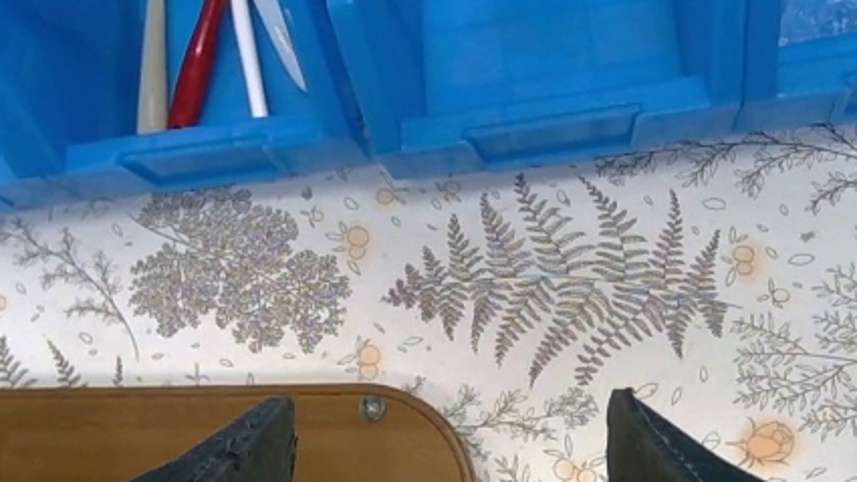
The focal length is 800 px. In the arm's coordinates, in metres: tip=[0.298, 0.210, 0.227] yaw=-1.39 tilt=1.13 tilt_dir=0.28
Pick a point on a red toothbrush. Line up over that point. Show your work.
Red toothbrush: at (188, 99)
Spot straight below the gripper: (552, 474)
Error right in the picture ≈ -0.181 m
Error up in the picture ≈ 0.191 m
Picture right, in the arm's axes = (cos(yaw), sin(yaw)) = (cos(-1.39), sin(-1.39)) = (0.180, -0.984)
Picture up, in the arm's axes = (-sin(yaw), cos(yaw)) = (0.984, 0.180)
Move = error right × picture right + error up × picture up = -0.181 × (0.180, -0.984) + 0.191 × (0.984, 0.180) = (0.155, 0.212) m
New position = tip + move = (0.298, 0.210) + (0.155, 0.212) = (0.453, 0.422) m
Distance to move = √(0.155² + 0.212²) = 0.263 m
Lined up already (within 0.02 m)? 0.263 ≥ 0.02, so no
